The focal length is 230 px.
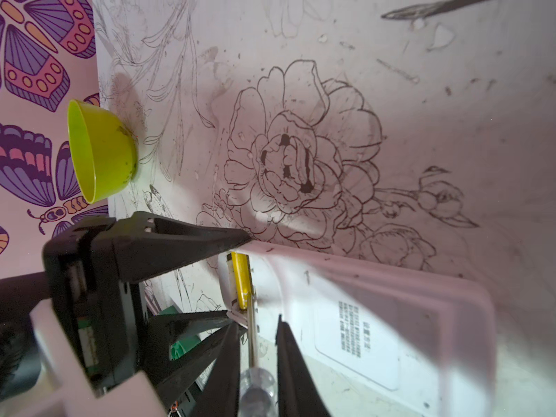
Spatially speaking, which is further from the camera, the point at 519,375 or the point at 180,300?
the point at 180,300

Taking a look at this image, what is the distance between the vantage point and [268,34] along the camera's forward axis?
130 millimetres

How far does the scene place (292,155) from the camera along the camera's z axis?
0.14 metres

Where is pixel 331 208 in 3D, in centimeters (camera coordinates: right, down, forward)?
(2.7, 0.0, 12.7)

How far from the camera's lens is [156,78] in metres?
0.21

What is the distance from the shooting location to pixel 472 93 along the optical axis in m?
0.09

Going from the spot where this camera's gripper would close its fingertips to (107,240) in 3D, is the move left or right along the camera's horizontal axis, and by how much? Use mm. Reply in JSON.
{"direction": "left", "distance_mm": 76}

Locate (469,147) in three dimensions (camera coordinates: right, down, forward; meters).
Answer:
(0.067, -0.020, 0.089)

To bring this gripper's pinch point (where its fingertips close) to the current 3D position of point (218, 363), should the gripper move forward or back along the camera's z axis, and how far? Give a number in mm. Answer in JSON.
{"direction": "back", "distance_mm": 26}

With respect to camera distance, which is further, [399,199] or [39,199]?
[39,199]

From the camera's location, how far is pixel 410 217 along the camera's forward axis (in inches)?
4.14

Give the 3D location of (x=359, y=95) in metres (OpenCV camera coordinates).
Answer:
(0.036, -0.048, 0.108)

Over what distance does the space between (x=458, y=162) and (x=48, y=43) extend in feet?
1.66

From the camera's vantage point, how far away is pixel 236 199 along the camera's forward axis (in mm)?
174

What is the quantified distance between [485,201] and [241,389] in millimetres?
100

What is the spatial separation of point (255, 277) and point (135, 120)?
0.23m

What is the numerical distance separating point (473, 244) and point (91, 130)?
0.30m

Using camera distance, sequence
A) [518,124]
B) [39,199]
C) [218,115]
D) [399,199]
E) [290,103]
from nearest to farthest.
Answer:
[518,124]
[399,199]
[290,103]
[218,115]
[39,199]

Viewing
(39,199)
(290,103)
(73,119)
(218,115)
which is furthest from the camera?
(39,199)

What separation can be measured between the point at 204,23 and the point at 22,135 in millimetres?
381

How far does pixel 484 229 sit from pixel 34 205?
56.9 centimetres

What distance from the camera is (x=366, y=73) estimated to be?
4.11 inches

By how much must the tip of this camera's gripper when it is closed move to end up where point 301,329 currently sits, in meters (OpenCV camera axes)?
(0.022, 0.018, 0.046)

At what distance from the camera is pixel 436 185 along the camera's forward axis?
0.10 metres

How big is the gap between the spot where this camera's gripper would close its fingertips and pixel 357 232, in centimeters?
6.6

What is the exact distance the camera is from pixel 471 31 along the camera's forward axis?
83mm

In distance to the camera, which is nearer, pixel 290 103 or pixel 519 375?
pixel 519 375
